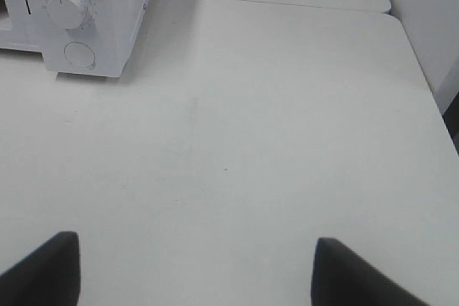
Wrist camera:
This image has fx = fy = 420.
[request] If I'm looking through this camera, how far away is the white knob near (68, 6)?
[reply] 42.7 centimeters from the camera.
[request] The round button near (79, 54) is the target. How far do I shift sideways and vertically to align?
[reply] Just 13.2 centimeters to the left and 0.5 centimeters up.
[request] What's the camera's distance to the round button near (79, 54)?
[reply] Depth: 48.7 centimeters.
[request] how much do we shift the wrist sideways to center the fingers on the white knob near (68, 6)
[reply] 12.6 centimeters to the left, roughly.
